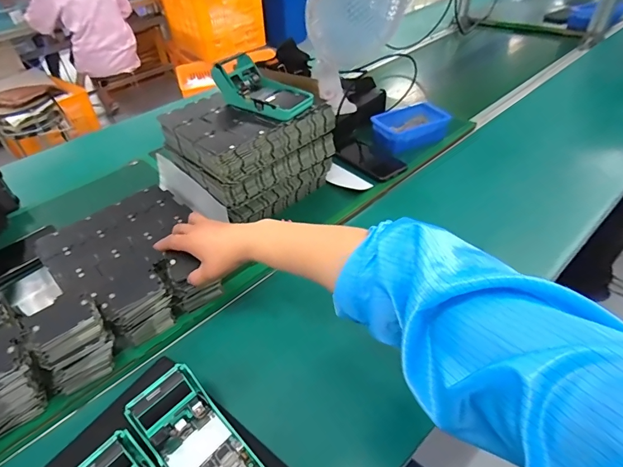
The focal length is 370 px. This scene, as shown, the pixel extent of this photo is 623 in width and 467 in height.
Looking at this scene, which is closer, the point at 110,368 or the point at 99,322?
the point at 99,322

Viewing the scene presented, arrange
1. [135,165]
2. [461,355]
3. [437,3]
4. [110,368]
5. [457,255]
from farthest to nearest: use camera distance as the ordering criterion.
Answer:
[437,3]
[135,165]
[110,368]
[457,255]
[461,355]

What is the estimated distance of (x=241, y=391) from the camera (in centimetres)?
52.9

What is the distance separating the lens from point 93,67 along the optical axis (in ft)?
6.978

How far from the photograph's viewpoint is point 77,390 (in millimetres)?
439

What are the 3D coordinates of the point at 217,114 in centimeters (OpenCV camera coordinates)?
(-16.1, -20.3, 62.2)

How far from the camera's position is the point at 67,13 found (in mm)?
1854

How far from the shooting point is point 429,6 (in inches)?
74.38

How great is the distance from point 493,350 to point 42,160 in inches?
45.26

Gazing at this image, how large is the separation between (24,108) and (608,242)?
2392 millimetres

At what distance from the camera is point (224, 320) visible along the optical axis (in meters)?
0.550

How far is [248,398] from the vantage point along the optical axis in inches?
20.82

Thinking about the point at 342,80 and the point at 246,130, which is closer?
the point at 246,130

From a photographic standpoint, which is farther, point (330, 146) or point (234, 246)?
point (330, 146)

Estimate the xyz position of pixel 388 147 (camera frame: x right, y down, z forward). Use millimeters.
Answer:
(163, -187, 831)

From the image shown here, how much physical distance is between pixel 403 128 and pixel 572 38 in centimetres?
84.6

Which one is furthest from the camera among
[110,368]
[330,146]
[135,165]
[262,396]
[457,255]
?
[135,165]

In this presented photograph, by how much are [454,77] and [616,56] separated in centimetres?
59.5

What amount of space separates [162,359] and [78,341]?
0.122 meters

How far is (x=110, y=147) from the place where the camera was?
46.39 inches

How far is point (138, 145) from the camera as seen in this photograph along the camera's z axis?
4.059 ft

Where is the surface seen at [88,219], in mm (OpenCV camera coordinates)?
(-398, -24, 628)

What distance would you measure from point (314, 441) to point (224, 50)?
2.361 metres
